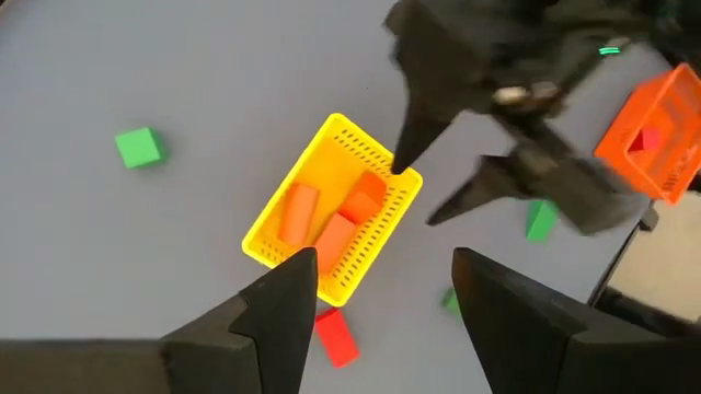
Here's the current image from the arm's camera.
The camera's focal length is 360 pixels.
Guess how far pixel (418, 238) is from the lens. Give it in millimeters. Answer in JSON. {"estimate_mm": 423}
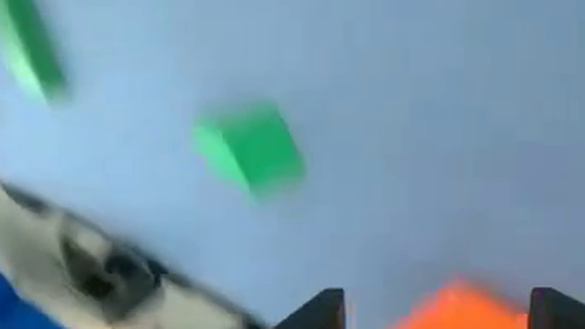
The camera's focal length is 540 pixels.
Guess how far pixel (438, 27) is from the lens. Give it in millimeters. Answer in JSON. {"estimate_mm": 169}
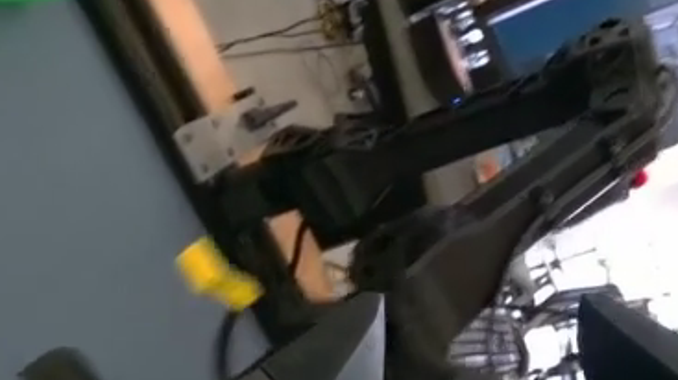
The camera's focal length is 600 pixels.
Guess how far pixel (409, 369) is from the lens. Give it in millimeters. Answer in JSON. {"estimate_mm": 270}
